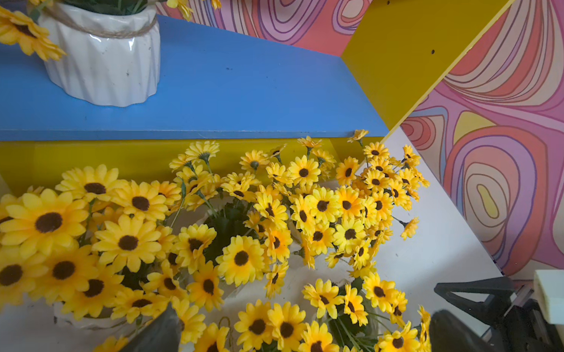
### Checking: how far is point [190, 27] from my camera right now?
37.9 cm

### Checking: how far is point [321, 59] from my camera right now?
49.9 cm

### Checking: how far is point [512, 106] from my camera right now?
60.1 cm

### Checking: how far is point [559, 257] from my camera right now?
54.3 cm

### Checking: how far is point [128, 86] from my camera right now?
24.7 cm

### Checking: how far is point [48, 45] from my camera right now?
15.5 cm

